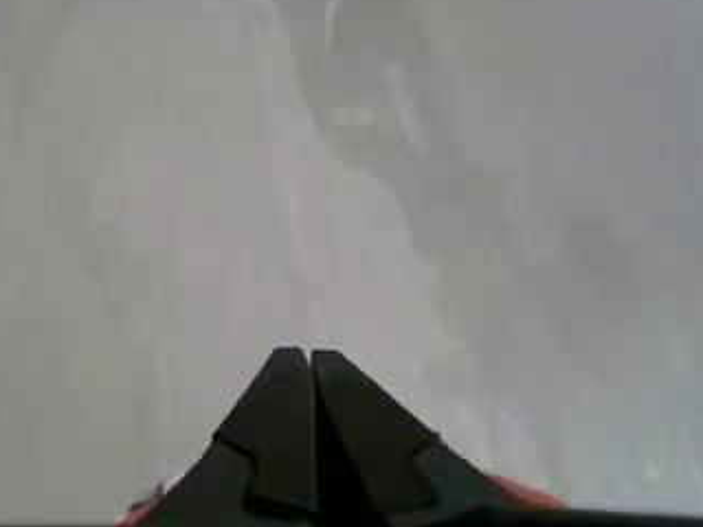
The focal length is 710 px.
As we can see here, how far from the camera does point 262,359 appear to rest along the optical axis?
0.270 meters

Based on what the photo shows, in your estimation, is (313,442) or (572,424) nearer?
(313,442)

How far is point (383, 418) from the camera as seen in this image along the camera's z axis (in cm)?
8.2

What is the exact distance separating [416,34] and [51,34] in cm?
19.2

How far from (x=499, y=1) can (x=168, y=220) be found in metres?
0.205

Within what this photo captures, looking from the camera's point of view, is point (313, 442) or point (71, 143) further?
point (71, 143)

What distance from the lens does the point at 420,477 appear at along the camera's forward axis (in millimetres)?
68

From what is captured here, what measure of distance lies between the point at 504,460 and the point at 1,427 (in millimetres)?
182

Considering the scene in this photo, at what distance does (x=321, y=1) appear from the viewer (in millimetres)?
377

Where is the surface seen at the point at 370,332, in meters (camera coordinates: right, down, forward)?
(0.006, 0.027, 0.281)

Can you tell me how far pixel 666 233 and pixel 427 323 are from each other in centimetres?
10.8

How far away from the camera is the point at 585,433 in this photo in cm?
26.9

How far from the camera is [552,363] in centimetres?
28.2

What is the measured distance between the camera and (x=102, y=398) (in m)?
0.256

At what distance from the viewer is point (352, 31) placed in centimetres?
36.4

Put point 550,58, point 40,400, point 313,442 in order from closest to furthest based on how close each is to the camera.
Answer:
point 313,442, point 40,400, point 550,58

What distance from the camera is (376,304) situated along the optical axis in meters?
0.287

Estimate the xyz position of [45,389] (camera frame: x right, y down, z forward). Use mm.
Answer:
(-116, 48, 255)

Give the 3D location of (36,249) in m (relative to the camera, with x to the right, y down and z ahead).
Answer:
(-0.136, -0.006, 0.289)

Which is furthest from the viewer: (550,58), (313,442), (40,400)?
(550,58)

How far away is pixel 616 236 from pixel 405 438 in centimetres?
25.7

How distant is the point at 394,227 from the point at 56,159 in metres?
0.159
